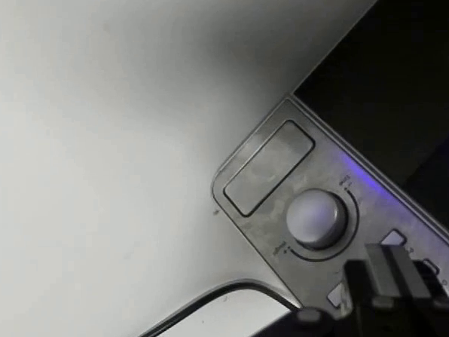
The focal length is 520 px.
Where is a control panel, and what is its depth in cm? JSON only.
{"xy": [383, 207], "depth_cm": 26.3}
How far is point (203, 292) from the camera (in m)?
0.427
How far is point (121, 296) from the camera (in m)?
0.364
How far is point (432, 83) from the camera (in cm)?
27.0
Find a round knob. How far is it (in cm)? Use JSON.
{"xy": [316, 219], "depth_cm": 26.6}
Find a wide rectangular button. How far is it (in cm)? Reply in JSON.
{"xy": [270, 169], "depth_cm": 29.9}
